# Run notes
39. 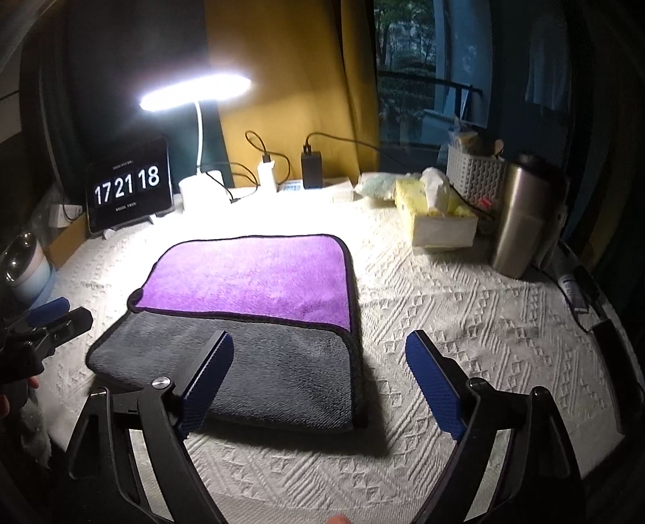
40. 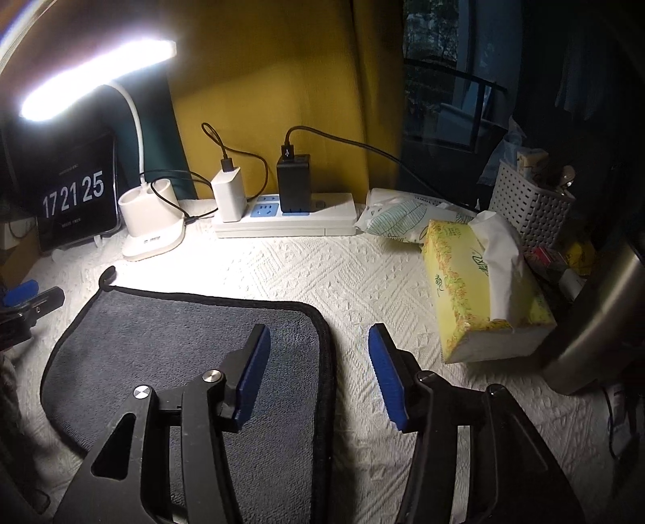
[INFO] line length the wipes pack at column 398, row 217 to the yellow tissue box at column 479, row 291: 0.129 m
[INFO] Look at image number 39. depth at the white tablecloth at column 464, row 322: 0.229 m
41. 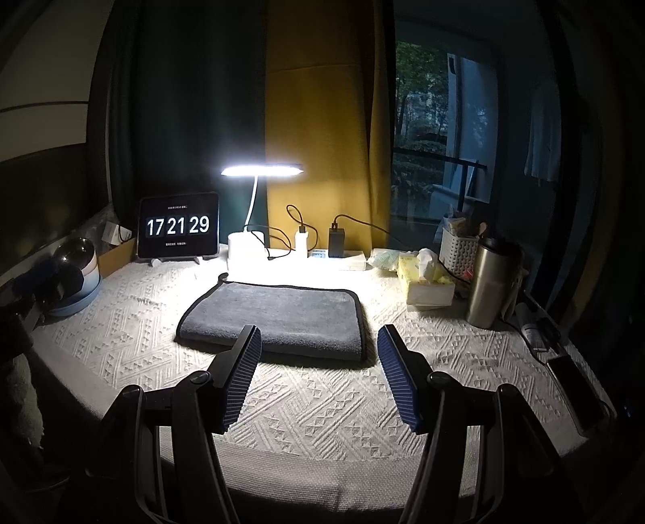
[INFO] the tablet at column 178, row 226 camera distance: 0.606 m
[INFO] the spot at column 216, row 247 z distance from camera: 0.631 m
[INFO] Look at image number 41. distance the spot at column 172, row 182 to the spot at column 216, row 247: 0.258 m
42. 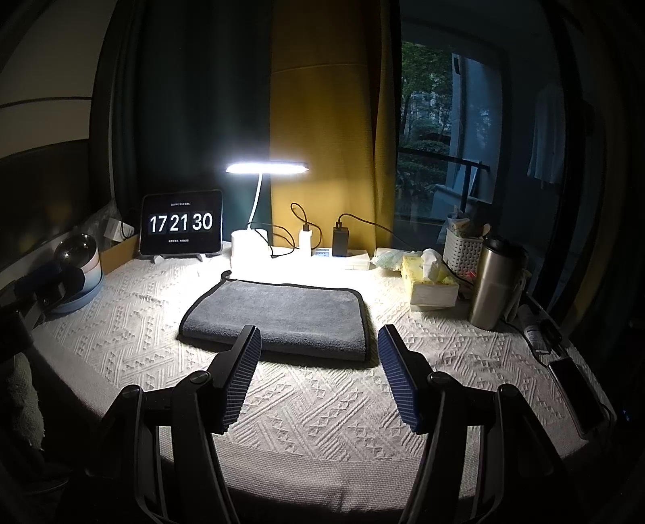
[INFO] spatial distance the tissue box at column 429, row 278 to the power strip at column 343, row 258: 0.253 m
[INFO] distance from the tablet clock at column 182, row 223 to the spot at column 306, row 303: 0.427 m
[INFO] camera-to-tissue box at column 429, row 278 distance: 0.409 m
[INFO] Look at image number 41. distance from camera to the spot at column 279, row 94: 0.497 m
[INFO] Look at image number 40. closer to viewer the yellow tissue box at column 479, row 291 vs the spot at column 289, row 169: the yellow tissue box at column 479, row 291
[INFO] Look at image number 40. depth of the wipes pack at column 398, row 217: 0.252 m
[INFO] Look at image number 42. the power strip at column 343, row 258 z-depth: 0.618 m
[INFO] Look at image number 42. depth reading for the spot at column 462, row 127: 2.022 m
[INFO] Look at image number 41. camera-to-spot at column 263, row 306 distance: 0.444 m
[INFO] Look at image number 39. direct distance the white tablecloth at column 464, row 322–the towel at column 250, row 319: 0.228 m
